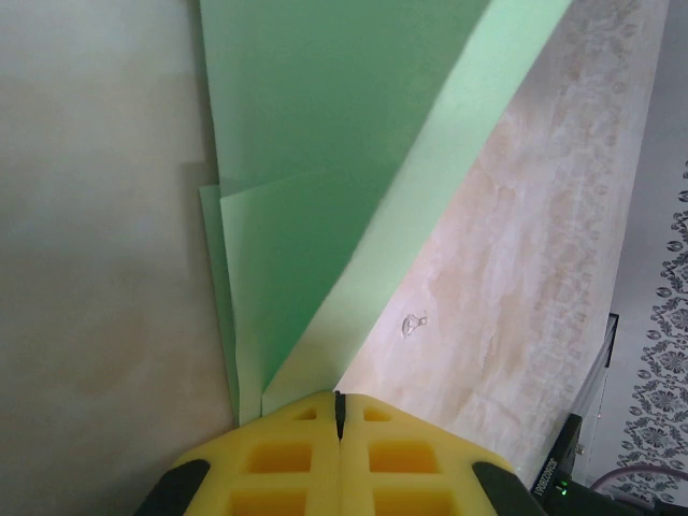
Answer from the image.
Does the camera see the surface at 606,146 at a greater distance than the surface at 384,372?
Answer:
yes
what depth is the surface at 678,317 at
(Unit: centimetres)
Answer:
50.8 cm
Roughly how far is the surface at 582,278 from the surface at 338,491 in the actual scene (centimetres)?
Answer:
31.3 cm
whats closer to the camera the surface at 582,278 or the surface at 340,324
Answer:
the surface at 340,324
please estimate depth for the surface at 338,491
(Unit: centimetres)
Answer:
5.7 cm
